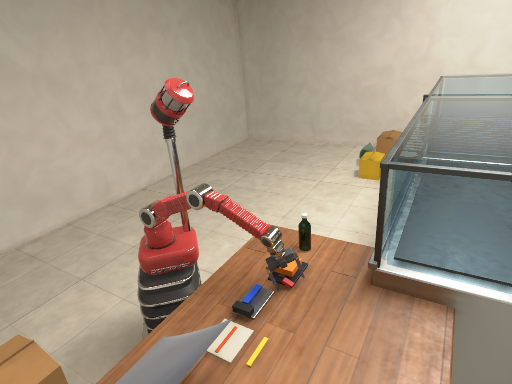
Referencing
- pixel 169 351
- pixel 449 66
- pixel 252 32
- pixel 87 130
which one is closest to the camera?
pixel 169 351

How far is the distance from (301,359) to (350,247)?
79.3 centimetres

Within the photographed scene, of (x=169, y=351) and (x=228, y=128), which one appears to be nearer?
(x=169, y=351)

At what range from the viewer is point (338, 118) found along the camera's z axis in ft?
20.35

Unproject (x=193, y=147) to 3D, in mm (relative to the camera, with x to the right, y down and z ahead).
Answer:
(-1143, -814, 5914)

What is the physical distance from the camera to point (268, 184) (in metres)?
4.77

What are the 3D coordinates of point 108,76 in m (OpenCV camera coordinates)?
(-1.962, -1.536, 4.301)

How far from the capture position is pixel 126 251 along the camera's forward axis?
3.38 metres

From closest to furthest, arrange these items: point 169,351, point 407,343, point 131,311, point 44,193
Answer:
point 169,351
point 407,343
point 131,311
point 44,193

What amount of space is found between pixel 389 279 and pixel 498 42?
194.09 inches

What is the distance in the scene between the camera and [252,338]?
1305mm

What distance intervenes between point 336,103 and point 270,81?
4.781 feet

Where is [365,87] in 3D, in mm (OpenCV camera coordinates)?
(1945, -1856, 5744)

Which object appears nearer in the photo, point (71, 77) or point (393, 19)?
point (71, 77)

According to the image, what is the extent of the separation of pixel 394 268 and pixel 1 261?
12.610ft

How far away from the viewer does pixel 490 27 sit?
4.59 m

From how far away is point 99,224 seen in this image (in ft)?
13.15

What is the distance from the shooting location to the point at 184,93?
157.0 centimetres

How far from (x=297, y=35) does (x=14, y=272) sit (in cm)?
561.9

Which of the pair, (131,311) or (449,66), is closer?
(131,311)

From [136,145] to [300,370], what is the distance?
14.347ft

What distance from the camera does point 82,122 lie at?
4090 millimetres

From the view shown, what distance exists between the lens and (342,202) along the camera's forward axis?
13.237ft
